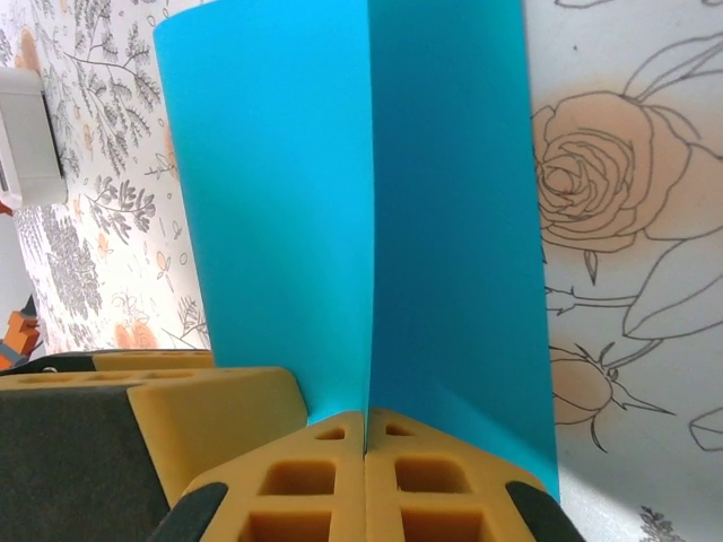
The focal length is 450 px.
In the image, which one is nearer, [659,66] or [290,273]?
[659,66]

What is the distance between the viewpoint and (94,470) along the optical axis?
7.6cm

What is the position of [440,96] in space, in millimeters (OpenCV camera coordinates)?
(14, -32, 82)

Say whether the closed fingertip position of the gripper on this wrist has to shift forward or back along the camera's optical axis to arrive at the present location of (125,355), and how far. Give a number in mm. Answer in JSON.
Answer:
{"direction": "forward", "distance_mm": 52}

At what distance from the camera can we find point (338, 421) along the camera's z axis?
84 mm

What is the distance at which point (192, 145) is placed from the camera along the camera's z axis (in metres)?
0.123

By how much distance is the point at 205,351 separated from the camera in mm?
162

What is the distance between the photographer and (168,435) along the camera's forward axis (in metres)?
0.079

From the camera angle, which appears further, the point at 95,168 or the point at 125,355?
the point at 95,168

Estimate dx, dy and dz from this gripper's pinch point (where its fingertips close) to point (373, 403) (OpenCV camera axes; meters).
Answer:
(0.002, -0.004, 0.007)

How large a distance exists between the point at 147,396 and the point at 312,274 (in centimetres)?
4.4

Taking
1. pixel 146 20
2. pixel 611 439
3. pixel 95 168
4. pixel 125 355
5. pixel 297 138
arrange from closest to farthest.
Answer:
1. pixel 611 439
2. pixel 297 138
3. pixel 125 355
4. pixel 146 20
5. pixel 95 168

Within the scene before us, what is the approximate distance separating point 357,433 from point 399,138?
0.185ft

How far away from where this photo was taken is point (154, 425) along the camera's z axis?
7.9cm

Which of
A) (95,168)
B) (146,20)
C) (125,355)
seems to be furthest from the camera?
(95,168)

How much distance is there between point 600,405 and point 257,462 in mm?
61

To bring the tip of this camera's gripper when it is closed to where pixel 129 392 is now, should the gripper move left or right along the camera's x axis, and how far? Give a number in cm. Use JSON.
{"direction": "left", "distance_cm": 4.2}

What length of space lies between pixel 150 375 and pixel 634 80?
4.25 inches

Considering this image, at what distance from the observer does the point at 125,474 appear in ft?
0.254

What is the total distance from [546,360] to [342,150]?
0.060 meters

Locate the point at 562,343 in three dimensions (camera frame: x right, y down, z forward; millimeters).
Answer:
(37, 14, 83)

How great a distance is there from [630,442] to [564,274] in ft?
0.103

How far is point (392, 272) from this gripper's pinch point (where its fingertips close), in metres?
0.034

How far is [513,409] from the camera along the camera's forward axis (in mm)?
89

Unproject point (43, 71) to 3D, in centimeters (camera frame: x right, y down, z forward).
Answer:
(-20.6, -12.8, 28.5)

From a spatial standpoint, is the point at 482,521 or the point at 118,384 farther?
the point at 118,384

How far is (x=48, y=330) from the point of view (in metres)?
0.493
